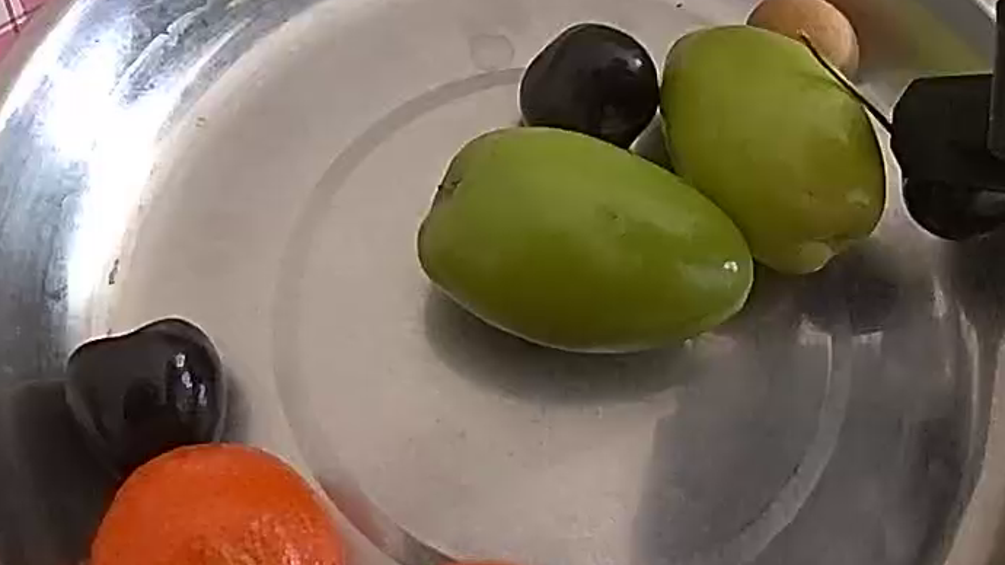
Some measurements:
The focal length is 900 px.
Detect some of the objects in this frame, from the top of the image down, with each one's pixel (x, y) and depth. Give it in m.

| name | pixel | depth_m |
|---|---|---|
| green jujube fruit | [750, 118] | 0.149 |
| green jujube fruit | [554, 238] | 0.140 |

